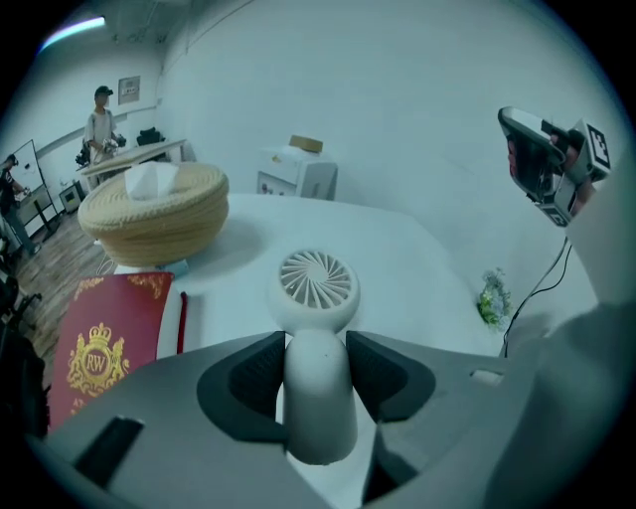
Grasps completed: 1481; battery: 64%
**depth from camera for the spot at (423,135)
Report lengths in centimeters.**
46.5 cm

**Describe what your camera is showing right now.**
A gripper is holding a small white handheld fan above a white table that also has a woven tissue holder and a dark red book-like item with a gold crest, with people in the room behind.

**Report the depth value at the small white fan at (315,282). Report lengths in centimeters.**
10.5 cm

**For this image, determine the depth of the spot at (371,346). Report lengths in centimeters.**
7.4 cm

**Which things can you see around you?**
I can see a small white fan, a woven basket with tissue, a red item with a gold crest, a white table, a white machine with a box on it, some flowers and people.

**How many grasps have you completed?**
1481 grasps

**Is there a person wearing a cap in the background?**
Yes, a person in a dark cap is standing in the background.

